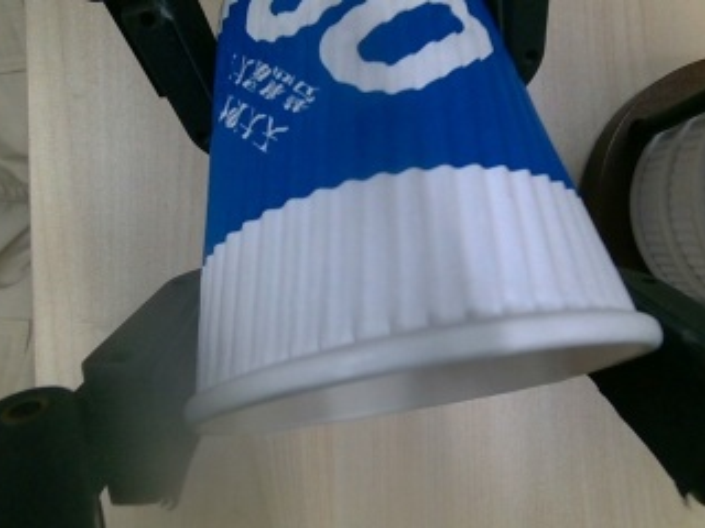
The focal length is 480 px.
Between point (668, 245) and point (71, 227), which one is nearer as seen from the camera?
point (668, 245)

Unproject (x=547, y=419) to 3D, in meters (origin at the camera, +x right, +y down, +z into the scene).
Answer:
(0.072, 0.057, 0.173)

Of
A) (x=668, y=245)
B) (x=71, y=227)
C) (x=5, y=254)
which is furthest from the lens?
(x=5, y=254)

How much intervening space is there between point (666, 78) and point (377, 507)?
0.183 meters

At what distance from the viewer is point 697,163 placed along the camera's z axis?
130 mm

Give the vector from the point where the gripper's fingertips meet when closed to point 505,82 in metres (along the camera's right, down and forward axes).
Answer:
(0.010, -0.031, -0.048)

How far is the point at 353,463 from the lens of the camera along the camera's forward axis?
0.174m

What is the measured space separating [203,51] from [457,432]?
0.146 meters

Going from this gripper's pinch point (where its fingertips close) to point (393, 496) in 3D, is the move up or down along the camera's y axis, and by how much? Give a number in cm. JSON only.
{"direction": "down", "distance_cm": 7.8}

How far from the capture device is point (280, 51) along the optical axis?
0.209 feet

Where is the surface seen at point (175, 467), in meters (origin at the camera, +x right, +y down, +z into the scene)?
(-0.026, 0.030, 0.070)

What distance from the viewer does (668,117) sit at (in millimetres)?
144

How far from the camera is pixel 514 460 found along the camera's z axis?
17.4 centimetres

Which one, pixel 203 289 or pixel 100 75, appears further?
pixel 100 75

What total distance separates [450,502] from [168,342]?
145mm

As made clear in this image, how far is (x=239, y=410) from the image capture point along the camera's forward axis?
0.056m

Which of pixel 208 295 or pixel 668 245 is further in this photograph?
pixel 668 245

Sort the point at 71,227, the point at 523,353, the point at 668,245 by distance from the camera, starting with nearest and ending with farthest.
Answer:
the point at 523,353, the point at 668,245, the point at 71,227

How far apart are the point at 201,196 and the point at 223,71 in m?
0.107

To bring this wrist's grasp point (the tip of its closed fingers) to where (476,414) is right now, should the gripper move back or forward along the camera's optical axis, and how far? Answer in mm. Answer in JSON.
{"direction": "forward", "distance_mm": 61}

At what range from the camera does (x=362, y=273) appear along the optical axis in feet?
0.166

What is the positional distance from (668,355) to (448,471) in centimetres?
12.3

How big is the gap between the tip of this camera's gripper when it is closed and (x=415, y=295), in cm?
6.4

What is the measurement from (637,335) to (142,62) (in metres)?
0.101

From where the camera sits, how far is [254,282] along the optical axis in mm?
56

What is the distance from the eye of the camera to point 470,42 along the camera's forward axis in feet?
0.208

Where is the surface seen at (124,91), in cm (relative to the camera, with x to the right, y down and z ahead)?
(-8.2, -6.3, 17.4)
